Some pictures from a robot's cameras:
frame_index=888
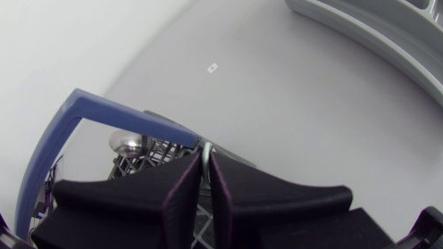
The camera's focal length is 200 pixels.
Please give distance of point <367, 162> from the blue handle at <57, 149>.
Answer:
10in
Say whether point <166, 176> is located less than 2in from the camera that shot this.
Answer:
no
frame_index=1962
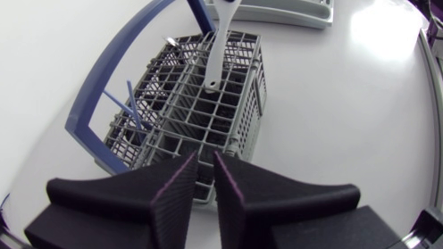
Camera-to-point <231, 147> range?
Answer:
7in
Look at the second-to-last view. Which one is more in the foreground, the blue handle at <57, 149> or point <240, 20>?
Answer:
the blue handle at <57, 149>
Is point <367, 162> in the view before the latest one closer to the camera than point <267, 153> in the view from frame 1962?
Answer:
yes
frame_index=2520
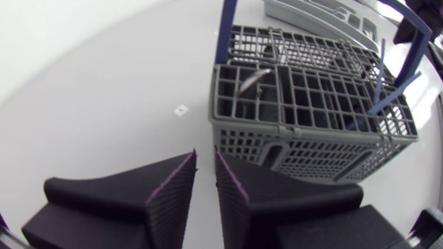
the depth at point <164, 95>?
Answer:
13in
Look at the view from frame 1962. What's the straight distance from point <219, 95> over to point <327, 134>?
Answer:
7in
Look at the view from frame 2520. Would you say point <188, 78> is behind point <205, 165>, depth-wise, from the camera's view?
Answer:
yes
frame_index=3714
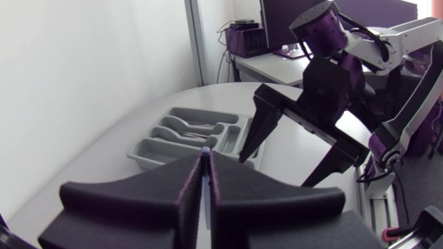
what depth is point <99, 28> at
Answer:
25in
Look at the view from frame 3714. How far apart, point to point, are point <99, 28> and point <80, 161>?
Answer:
20in
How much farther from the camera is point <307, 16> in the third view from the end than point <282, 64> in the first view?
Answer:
4in
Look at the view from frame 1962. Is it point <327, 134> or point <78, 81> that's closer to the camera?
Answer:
point <327, 134>
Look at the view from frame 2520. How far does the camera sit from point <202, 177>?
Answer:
10in
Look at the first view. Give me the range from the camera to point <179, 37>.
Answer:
17in
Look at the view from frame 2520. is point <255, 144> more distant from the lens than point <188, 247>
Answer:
no
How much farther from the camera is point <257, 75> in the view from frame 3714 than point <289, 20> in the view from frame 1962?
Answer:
32in
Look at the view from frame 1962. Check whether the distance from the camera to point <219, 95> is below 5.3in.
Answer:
no
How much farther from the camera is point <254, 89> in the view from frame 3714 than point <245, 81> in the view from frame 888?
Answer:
25in
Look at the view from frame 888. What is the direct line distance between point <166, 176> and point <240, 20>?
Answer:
14in
